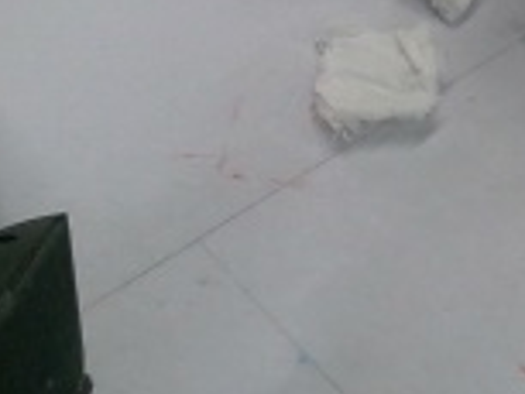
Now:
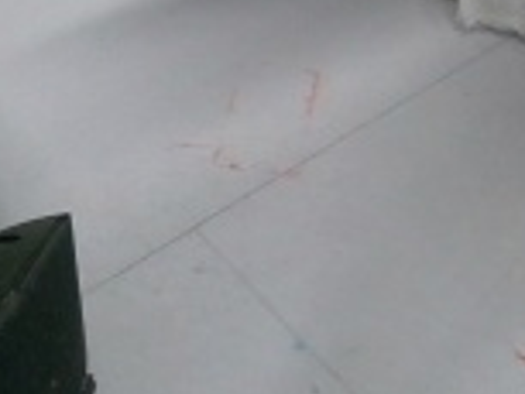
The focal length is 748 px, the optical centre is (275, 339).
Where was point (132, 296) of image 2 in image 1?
[135, 309]
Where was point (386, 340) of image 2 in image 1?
[389, 354]
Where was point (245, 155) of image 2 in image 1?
[249, 165]
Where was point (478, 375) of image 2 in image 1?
[483, 388]
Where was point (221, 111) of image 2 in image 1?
[225, 120]
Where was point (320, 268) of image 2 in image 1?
[324, 280]
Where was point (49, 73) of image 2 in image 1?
[53, 82]
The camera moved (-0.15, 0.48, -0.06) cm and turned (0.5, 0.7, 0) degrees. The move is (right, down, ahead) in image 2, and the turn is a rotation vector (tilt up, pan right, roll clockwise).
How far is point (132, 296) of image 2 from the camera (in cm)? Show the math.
In image 1: (135, 309)
Lens distortion: small
With the camera's turn undone = (135, 309) rotated by (-0.5, -0.7, 0) degrees = (126, 315)
Disparity in y = 315 - 296 = 19 px
Pixels from centre = 315 - 339 = -24 px
Depth = (focal length * move down - pixels from centre * move ahead) / disparity = (748 * 0.48 - (-24) * (-0.06)) / 19 = (359.04 - 1.44) / 19 = 357.6 / 19 = 18.8 cm
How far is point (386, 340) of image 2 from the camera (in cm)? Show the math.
In image 1: (389, 354)
Lens distortion: small
With the camera's turn undone = (389, 354) rotated by (-0.5, -0.7, 0) degrees = (380, 360)
Disparity in y = 360 - 340 = 20 px
Pixels from centre = 360 - 339 = 21 px
Depth = (focal length * move down - pixels from centre * move ahead) / disparity = (748 * 0.48 - 21 * (-0.06)) / 20 = (359.04 - (-1.26)) / 20 = 360.3 / 20 = 18.0 cm
